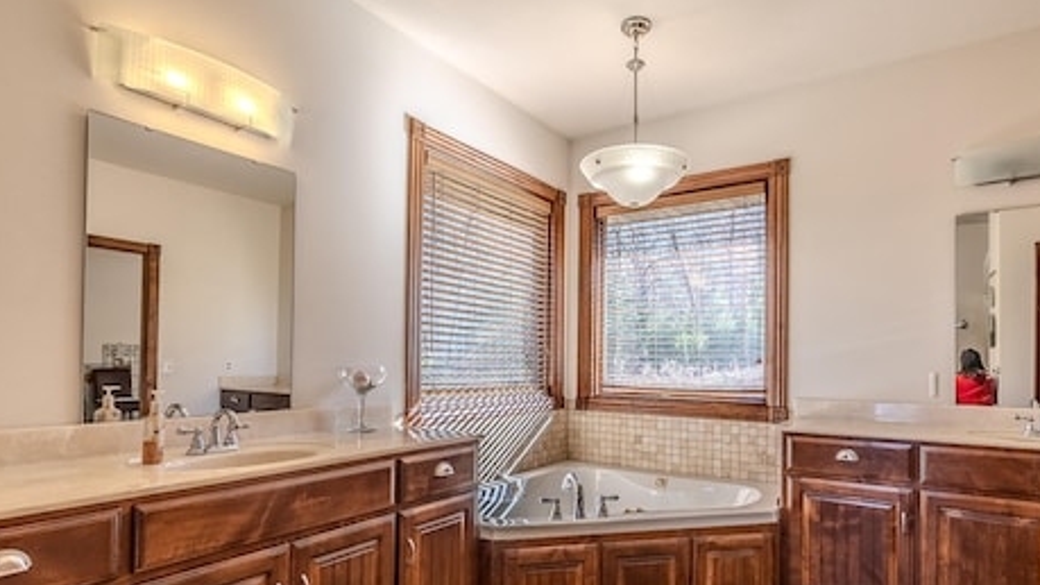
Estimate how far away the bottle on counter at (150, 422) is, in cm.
173.9
